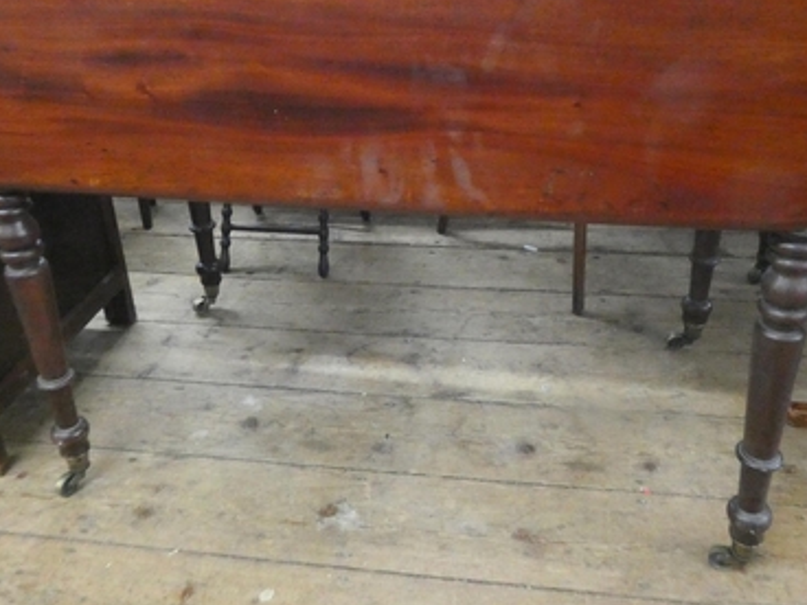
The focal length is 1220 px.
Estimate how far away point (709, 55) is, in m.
1.200
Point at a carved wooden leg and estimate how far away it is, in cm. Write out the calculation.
Location: (773, 384)
Endpoints: (737, 564), (799, 235)
Size in the image = √((799 - 737)² + (564 - 235)²) = 335 px
Real size ≈ 37.8 cm
Depth = focal length · real size / size in the image = 1220 · 37.8 / 335 = 137.7 cm
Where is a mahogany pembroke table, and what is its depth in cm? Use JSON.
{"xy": [424, 95], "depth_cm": 126.9}
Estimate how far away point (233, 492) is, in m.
1.685
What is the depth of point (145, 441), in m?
1.792
